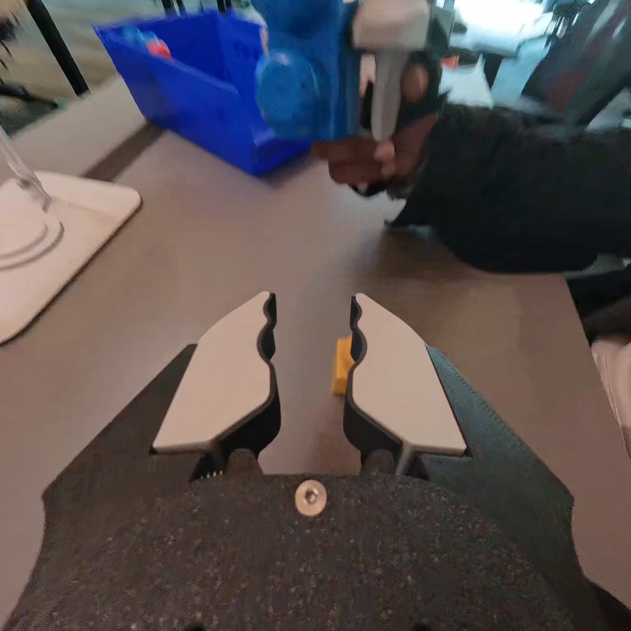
What's the range from the camera to the spot at pixel (279, 87) in m? Reply in plain English.
Answer:
It's 0.100 metres away.
What's the range from the camera to the spot at pixel (8, 559) in m? Reply in plain English.
Answer:
It's 0.155 metres away.
What's the range from the camera to the spot at pixel (249, 356) in m? Reply in plain English.
Answer:
It's 0.087 metres away.
What's the range from the camera to the spot at pixel (533, 520) in m? Reply in plain English.
Answer:
It's 0.050 metres away.
